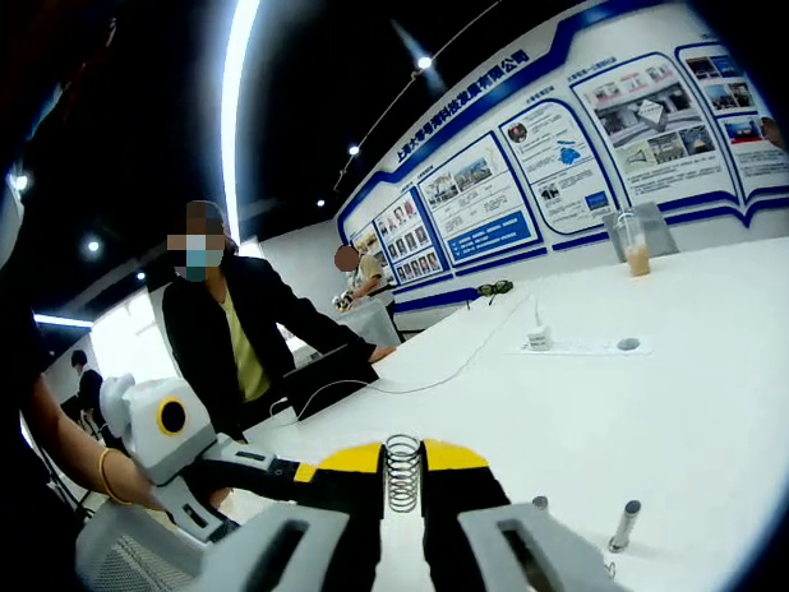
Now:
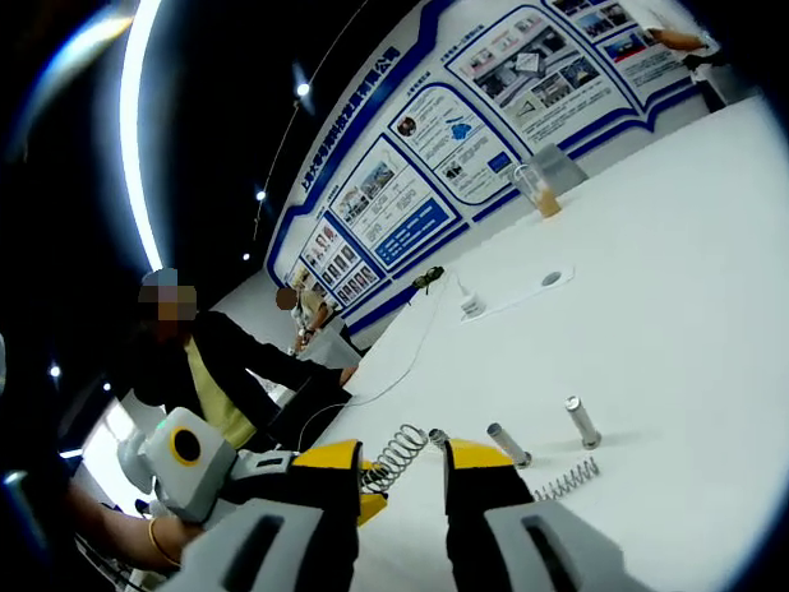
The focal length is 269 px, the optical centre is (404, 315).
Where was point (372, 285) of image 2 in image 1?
[433, 273]
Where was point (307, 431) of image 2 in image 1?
[317, 397]
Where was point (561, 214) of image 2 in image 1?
[649, 278]
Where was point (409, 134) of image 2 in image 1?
[517, 141]
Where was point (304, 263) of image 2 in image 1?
[375, 229]
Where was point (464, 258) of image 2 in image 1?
[538, 283]
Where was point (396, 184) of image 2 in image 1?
[490, 185]
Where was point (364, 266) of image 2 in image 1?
[432, 252]
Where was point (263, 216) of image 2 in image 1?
[350, 170]
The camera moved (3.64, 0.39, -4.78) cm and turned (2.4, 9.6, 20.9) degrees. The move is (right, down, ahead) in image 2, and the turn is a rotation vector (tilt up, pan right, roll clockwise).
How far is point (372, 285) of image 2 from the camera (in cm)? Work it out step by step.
In image 1: (433, 273)
Lens distortion: small
Without the rotation = (433, 273) rotated by (-2.4, -9.6, -20.9) degrees = (374, 285)
Parallax in x = 374 − 372 = 2 px, too small to triangulate
Depth ≈ 340.7 cm
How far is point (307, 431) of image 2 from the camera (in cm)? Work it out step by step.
In image 1: (317, 397)
Lens distortion: too large to triangulate
Depth ≈ 60.3 cm
